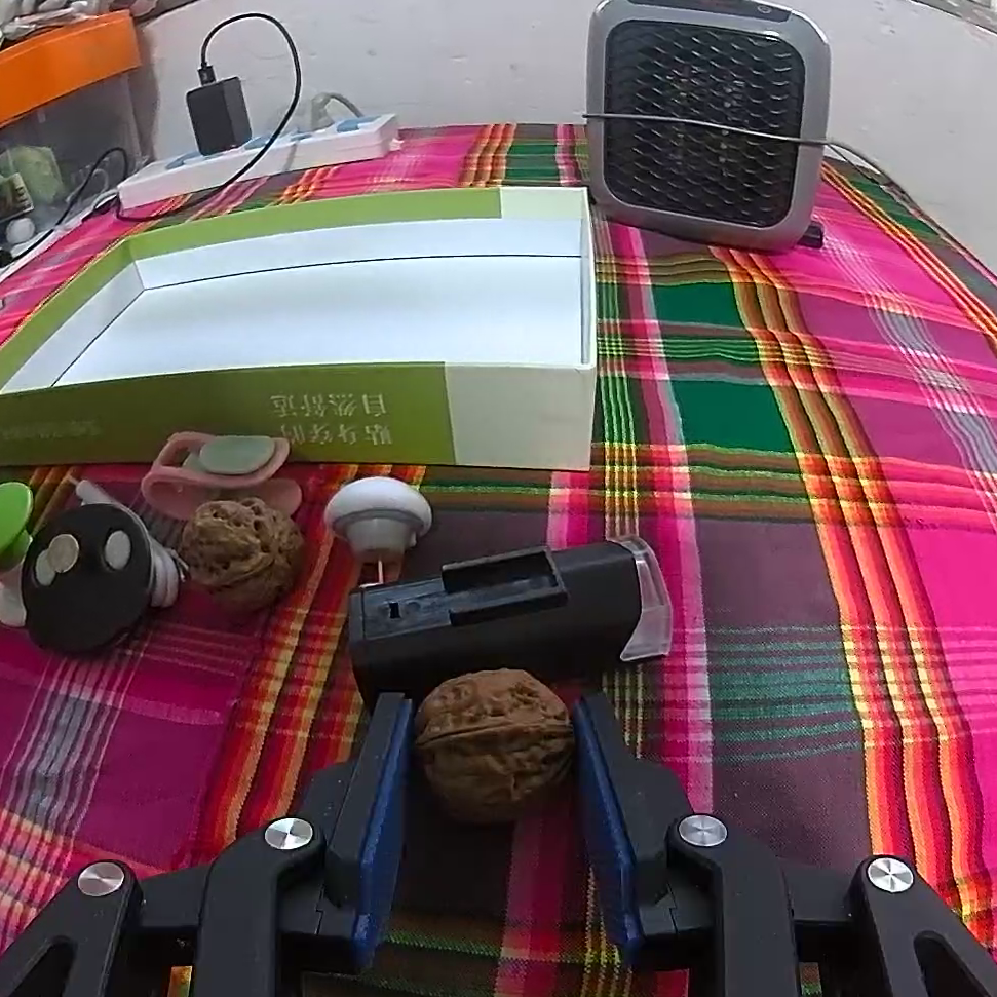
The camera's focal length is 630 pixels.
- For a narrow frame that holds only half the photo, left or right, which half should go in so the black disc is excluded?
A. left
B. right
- B. right
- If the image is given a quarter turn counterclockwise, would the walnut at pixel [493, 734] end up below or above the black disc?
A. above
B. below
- A. above
